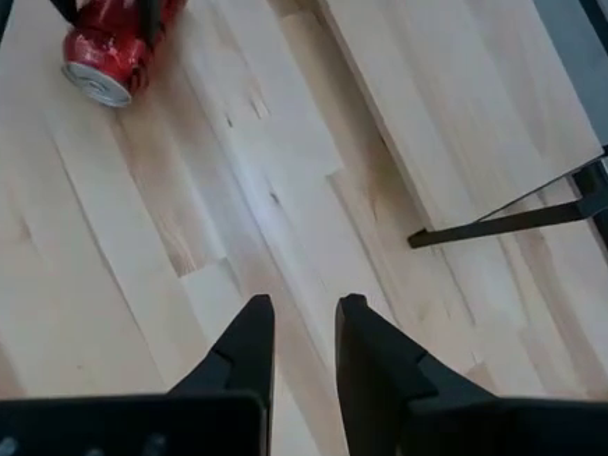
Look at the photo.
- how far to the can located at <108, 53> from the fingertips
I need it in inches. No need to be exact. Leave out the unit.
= 11
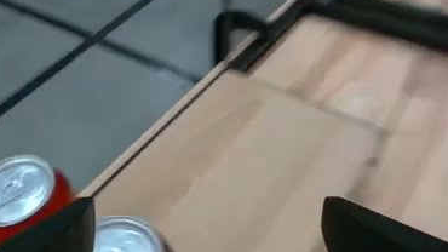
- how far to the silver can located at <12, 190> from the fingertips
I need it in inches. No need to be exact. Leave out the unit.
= 7
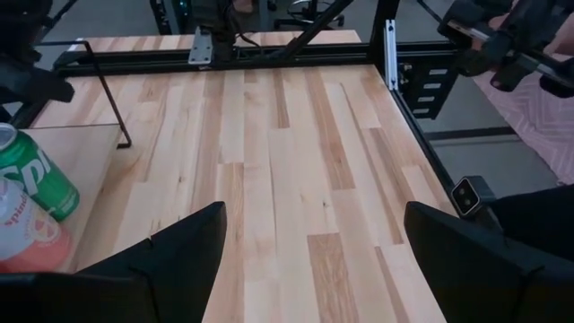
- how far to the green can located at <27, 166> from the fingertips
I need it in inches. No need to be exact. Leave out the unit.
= 13
